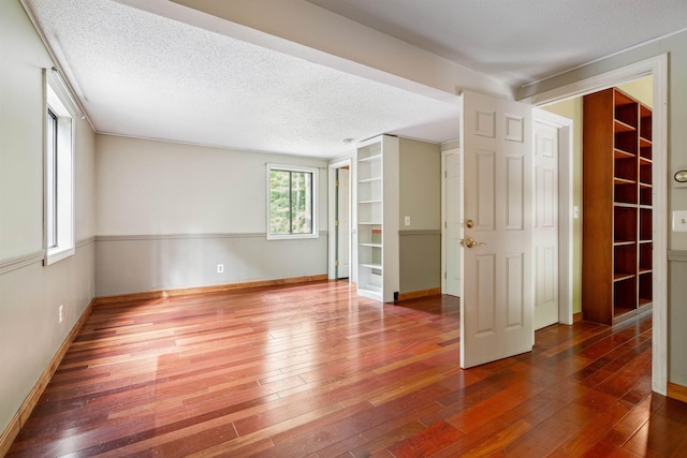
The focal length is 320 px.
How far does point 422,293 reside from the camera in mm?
4789

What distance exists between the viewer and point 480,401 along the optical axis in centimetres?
195

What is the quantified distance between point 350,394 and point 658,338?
199 centimetres

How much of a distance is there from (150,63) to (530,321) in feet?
11.9

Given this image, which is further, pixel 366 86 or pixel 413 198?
pixel 413 198

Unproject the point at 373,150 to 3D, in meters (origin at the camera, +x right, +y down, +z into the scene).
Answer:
(0.45, -1.20, 4.94)

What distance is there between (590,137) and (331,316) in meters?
3.44

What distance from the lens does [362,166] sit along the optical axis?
199 inches

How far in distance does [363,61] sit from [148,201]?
3.96 m

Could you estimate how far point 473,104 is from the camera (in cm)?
240

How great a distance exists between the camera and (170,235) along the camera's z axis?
15.5 ft

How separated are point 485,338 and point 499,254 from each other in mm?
652

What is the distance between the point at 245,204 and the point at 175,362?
123 inches

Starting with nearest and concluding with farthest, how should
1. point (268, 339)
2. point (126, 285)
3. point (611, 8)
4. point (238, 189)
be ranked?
1. point (611, 8)
2. point (268, 339)
3. point (126, 285)
4. point (238, 189)

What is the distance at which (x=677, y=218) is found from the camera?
6.50 ft

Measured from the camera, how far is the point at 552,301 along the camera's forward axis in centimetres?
339

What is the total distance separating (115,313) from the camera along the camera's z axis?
3832 mm

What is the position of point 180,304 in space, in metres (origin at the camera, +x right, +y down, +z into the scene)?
(-2.17, 1.00, 4.30)

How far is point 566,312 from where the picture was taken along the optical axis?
11.2 ft

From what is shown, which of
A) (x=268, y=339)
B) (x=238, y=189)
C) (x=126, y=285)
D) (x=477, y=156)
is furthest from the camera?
(x=238, y=189)

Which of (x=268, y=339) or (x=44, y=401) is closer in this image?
(x=44, y=401)

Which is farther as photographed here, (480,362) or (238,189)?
(238,189)

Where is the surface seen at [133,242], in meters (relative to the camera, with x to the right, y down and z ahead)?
(-2.92, 0.19, 4.48)
